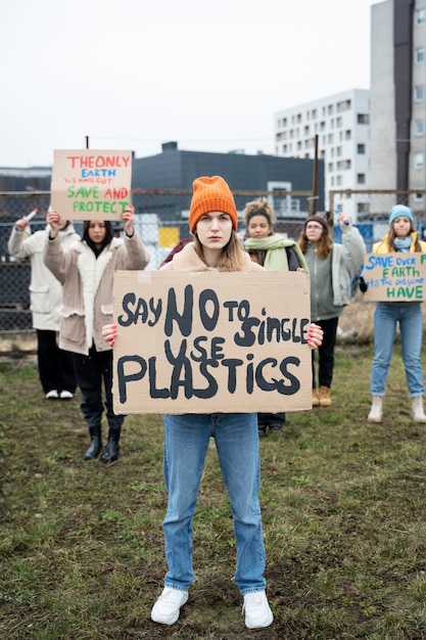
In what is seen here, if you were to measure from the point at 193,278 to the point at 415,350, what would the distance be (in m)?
3.73

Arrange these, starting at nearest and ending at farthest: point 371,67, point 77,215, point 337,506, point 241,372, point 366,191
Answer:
point 241,372 → point 337,506 → point 77,215 → point 366,191 → point 371,67

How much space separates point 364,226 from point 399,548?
17785 mm

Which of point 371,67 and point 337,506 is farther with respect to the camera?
point 371,67

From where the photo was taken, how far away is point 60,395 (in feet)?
24.6

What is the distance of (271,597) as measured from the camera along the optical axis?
316cm

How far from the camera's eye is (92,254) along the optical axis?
5.07 meters

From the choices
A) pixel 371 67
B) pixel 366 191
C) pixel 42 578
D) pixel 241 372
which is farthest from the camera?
pixel 371 67

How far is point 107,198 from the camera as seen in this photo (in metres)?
5.18

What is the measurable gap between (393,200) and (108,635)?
5093 centimetres

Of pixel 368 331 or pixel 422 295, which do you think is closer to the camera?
pixel 422 295

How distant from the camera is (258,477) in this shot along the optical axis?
295 cm

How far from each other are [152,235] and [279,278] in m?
16.2

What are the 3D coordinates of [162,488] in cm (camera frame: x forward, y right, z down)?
(463, -35, 116)

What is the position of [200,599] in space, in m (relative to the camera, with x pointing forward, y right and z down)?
(3.16, -0.06, 1.31)

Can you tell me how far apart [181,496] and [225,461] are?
236mm

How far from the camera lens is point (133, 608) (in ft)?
10.1

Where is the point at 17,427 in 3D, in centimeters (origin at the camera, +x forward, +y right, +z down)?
(634, -184, 102)

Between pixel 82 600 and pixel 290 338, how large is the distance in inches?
62.4

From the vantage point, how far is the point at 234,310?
285cm

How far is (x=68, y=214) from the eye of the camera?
5199 mm

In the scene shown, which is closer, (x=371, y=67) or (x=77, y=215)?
(x=77, y=215)

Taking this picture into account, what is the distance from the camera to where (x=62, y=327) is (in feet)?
17.0
